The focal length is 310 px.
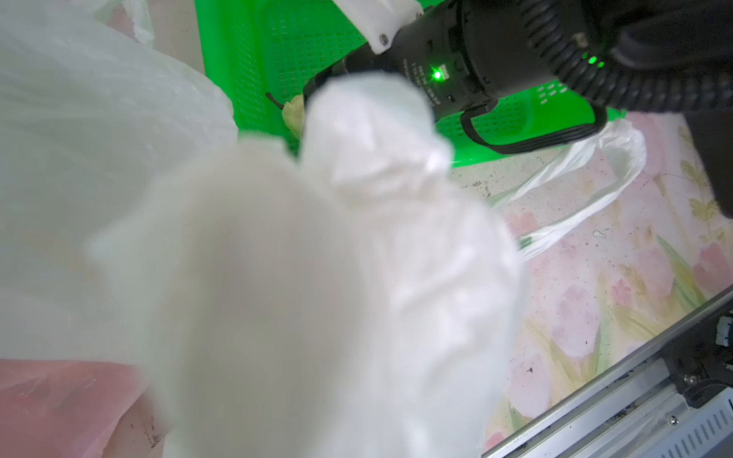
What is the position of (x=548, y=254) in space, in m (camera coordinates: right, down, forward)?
(0.217, 0.027, 0.365)

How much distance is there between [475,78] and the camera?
0.145 metres

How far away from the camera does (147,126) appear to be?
0.126m

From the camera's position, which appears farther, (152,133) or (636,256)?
(636,256)

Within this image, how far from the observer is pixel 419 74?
0.527 feet

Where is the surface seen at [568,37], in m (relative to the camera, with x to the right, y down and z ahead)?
(0.071, -0.063, 0.104)

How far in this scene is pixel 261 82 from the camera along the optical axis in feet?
1.010

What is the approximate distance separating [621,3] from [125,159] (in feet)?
0.594

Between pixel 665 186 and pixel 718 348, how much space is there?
7.62 inches

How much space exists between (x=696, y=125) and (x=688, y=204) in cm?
10.2

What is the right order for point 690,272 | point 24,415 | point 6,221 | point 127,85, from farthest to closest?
point 690,272 > point 24,415 > point 127,85 > point 6,221

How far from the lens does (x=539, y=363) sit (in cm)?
35.2

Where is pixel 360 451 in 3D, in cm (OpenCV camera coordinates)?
(-0.1, 4.8, 7.2)

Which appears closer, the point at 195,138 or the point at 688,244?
the point at 195,138

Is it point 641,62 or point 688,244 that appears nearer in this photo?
point 641,62

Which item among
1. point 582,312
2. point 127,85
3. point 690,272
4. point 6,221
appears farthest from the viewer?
point 690,272

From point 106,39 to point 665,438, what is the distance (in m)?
0.597

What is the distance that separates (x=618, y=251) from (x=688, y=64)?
0.371m

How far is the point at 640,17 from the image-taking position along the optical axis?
93mm

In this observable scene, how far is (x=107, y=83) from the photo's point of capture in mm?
116

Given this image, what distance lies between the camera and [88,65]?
0.113 m

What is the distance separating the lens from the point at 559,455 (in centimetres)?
34.4

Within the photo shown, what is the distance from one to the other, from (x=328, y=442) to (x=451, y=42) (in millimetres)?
154
